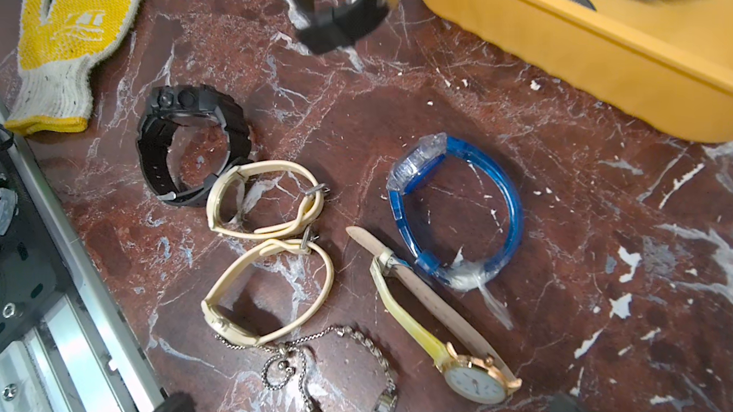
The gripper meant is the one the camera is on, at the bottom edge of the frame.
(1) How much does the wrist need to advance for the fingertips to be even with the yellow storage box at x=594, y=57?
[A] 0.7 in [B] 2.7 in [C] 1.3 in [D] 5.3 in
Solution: D
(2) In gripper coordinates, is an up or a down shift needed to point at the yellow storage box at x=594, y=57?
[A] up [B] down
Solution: A
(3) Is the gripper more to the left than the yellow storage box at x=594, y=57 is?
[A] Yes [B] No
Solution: A
